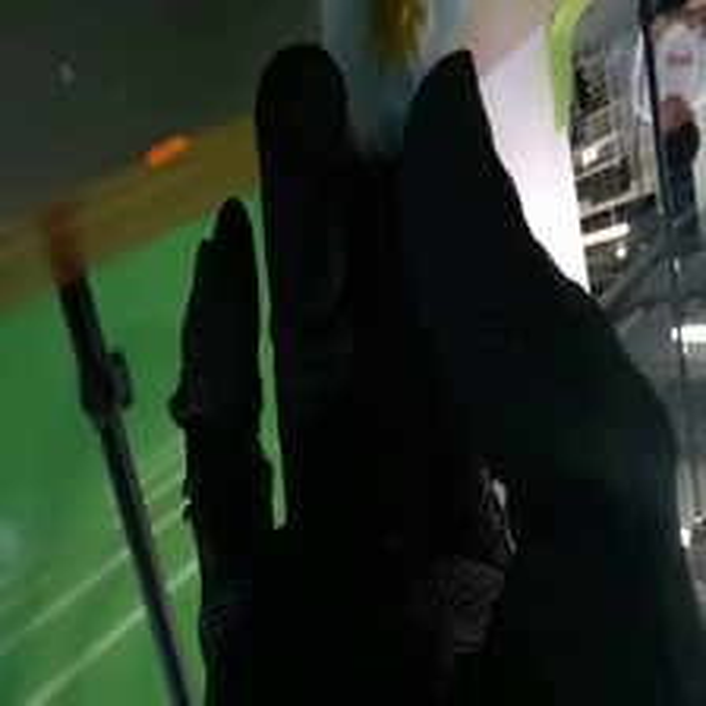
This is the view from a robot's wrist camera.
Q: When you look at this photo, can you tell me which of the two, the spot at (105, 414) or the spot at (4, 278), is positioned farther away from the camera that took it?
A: the spot at (105, 414)
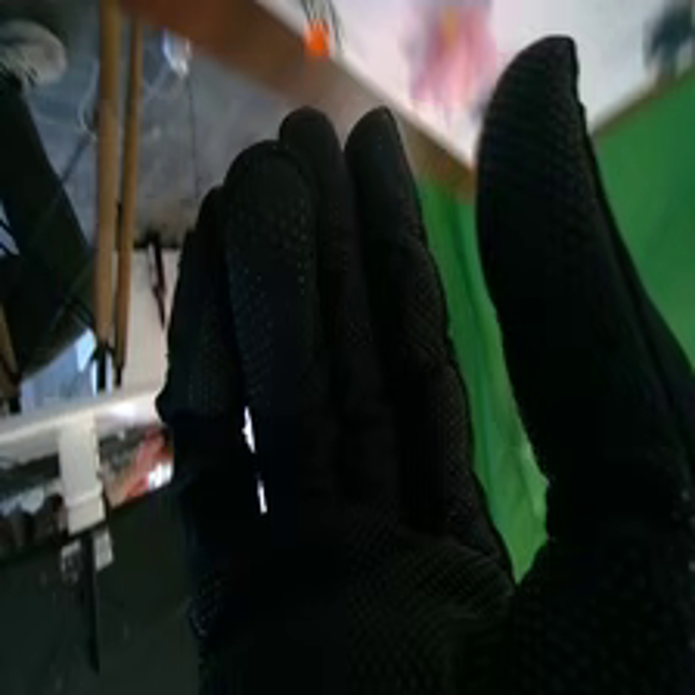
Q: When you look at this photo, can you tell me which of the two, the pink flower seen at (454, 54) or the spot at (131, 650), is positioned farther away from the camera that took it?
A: the spot at (131, 650)
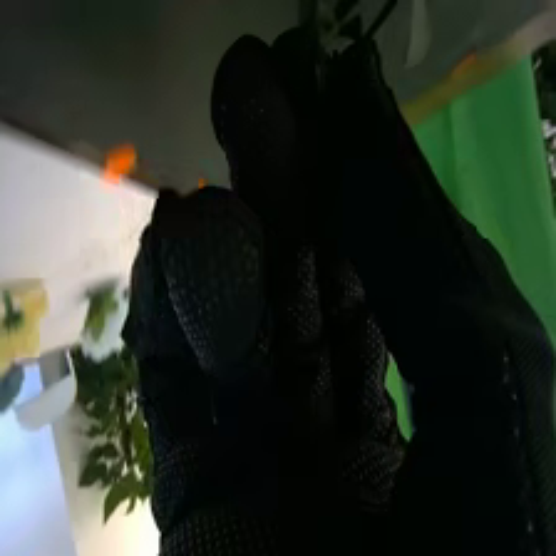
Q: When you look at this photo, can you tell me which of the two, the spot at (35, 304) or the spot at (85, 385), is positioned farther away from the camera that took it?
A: the spot at (85, 385)
